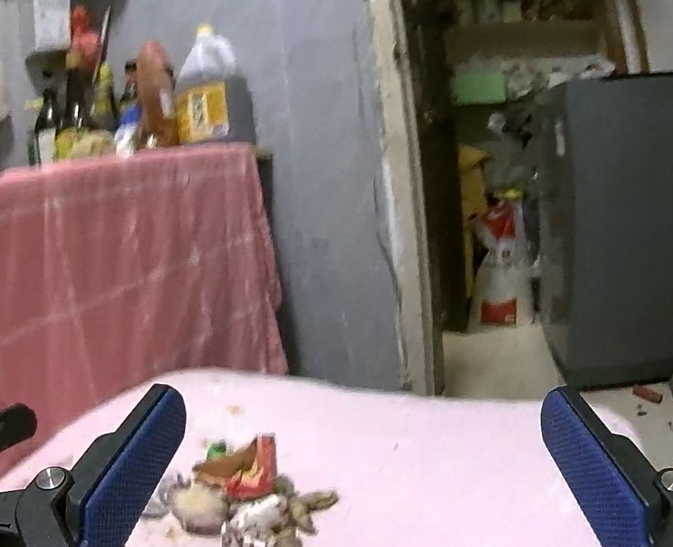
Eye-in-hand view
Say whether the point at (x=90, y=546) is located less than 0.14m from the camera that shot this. yes
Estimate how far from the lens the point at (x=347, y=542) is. 0.204m
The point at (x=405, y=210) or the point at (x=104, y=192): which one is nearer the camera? the point at (x=104, y=192)
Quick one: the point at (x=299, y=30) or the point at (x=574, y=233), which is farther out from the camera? the point at (x=574, y=233)
